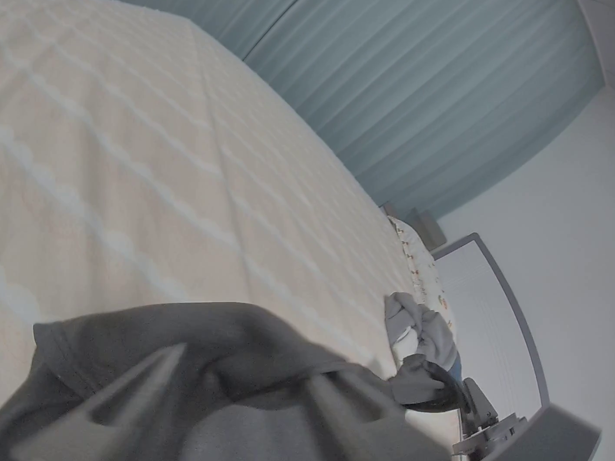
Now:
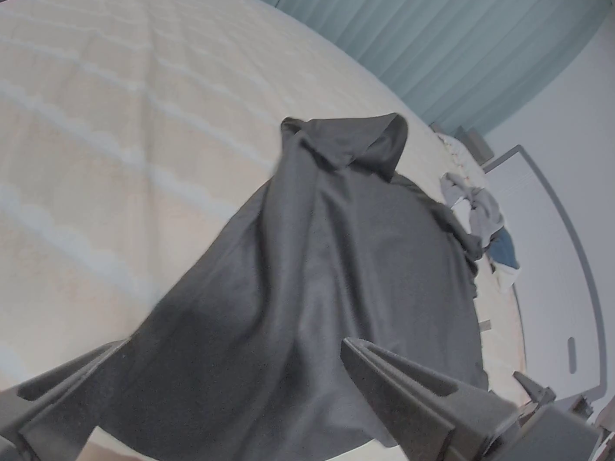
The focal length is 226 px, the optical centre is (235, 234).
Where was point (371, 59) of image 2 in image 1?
[333, 132]
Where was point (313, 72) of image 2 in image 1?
[227, 157]
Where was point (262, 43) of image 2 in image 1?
[157, 105]
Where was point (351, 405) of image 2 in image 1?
out of view
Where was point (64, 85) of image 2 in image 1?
out of view
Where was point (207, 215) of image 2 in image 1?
out of view
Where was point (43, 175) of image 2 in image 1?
out of view
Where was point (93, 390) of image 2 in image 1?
on the gripper
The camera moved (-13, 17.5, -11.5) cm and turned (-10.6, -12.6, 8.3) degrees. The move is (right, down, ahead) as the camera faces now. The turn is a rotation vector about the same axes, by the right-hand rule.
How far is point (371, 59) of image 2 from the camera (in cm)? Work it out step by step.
Match in image 1: (333, 132)
Lens distortion: too large to triangulate
Depth by eye ≈ 104.0 cm
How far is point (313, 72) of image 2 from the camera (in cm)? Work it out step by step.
Match in image 1: (227, 157)
Lens distortion: too large to triangulate
Depth by eye ≈ 40.4 cm
